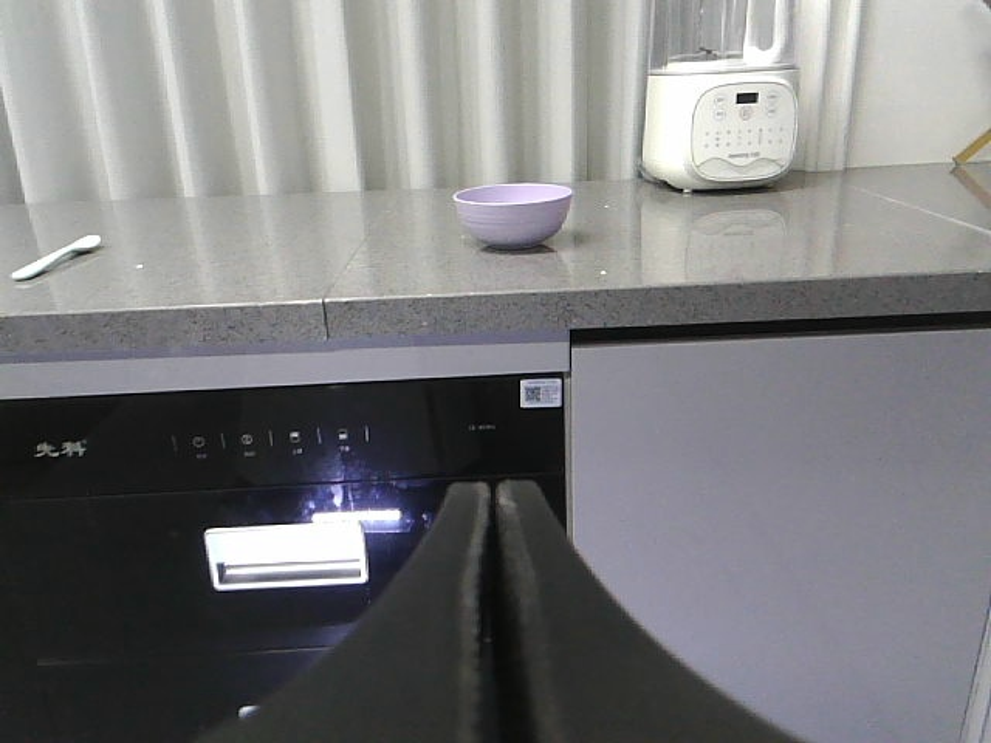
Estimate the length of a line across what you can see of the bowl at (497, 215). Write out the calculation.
True span ≈ 11.5 cm
Opposite edges: (459, 215), (565, 215)
Span in pixels = 565 − 459 = 106 px
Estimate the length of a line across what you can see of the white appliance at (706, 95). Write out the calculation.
True span ≈ 21.1 cm
Opposite edges: (646, 95), (795, 95)
Span in pixels = 795 − 646 = 149 px
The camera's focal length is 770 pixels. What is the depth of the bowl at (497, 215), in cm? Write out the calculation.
Depth = focal length × true span ÷ span in pixels = 770 × 11.5 ÷ 106 = 83.5 cm
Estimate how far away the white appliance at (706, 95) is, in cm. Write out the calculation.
Depth = focal length × true span ÷ span in pixels = 770 × 21.1 ÷ 149 = 109.0 cm
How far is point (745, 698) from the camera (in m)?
0.913
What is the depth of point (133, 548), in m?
0.808
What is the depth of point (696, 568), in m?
0.835
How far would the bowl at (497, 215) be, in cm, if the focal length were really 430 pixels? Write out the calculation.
Depth = focal length × true span ÷ span in pixels = 430 × 11.5 ÷ 106 = 46.7 cm
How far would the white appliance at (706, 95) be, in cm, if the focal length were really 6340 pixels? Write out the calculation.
Depth = focal length × true span ÷ span in pixels = 6340 × 21.1 ÷ 149 = 897.8 cm
